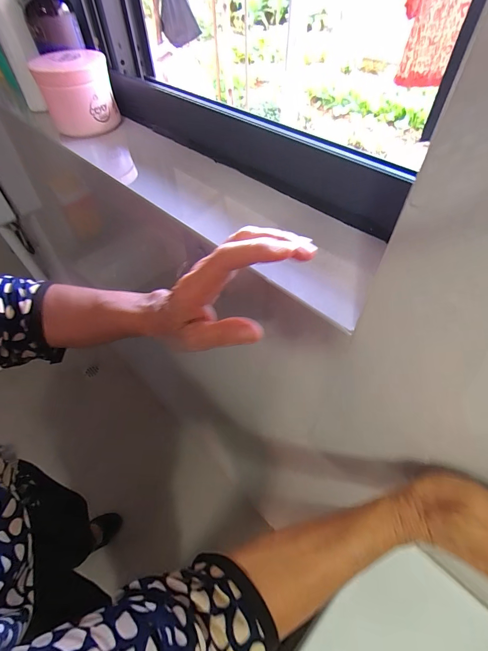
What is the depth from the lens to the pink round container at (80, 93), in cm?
48.4
